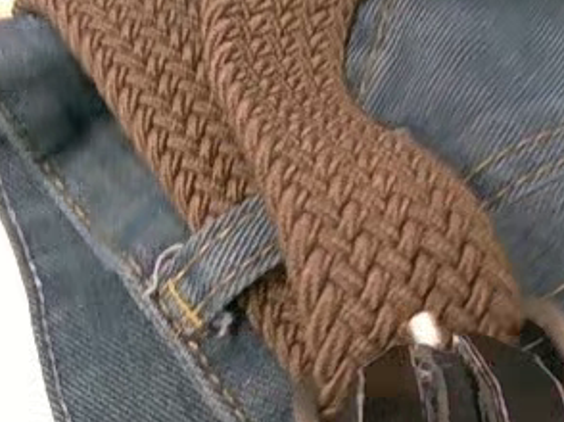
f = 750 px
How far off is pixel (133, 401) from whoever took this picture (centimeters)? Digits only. 12.8
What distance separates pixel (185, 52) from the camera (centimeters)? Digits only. 13.6
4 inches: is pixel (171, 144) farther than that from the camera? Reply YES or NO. YES
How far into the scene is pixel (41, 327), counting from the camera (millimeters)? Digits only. 150
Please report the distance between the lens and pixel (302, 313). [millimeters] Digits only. 97
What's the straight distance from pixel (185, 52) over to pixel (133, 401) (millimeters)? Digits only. 60
